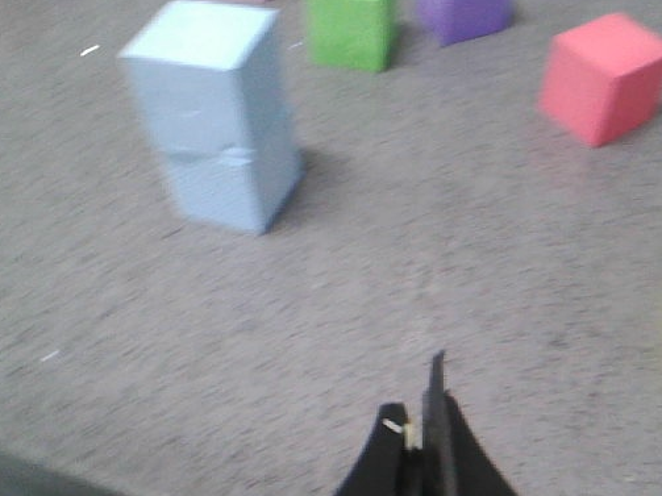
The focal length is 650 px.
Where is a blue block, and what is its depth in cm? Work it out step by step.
Location: (203, 65)
Edge pixels: (195, 0), (210, 155)
Size in pixels = √((210 - 195)² + (155 - 0)²) = 156 px
True size ≈ 8.6 cm
Depth = focal length · true size / size in pixels = 650 · 8.6 / 156 = 35.8 cm
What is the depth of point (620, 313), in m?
0.381
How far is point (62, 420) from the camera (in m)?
0.330
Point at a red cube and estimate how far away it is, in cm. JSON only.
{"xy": [610, 67], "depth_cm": 44.1}
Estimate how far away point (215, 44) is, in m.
0.343
